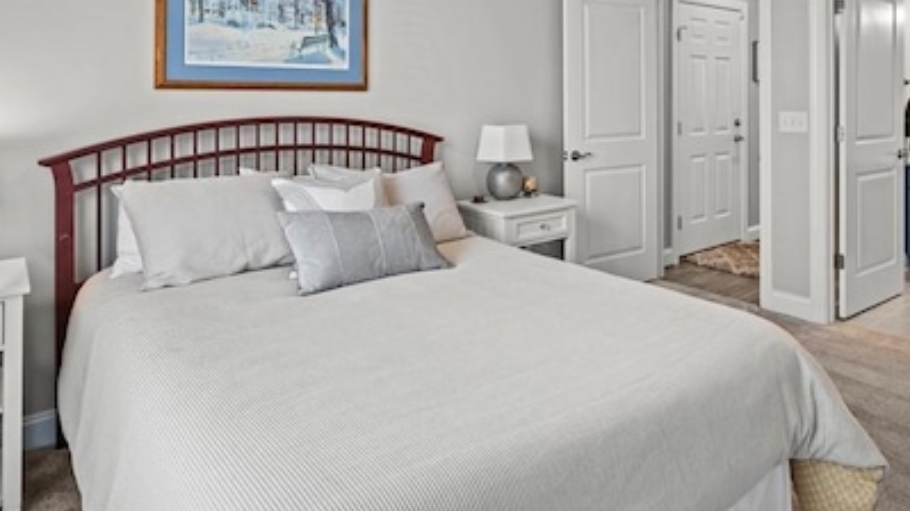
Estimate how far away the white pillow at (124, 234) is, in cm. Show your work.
Opposite edges: (125, 181), (127, 275)
True span ≈ 35.2 cm
Apparent span = √((127 − 125)² + (275 − 181)²) = 94 px
Focal length ≈ 670 px
Distance from the camera = focal length × true span / apparent span = 670 × 35.2 / 94 = 250.9 cm
